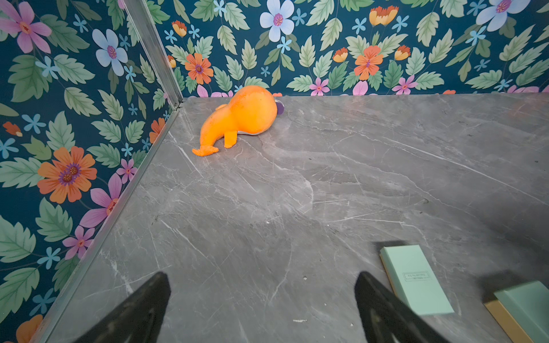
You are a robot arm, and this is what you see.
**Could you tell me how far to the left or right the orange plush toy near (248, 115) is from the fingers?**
3.7 centimetres to the left

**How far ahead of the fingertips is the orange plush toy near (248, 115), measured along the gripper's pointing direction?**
About 38.2 centimetres

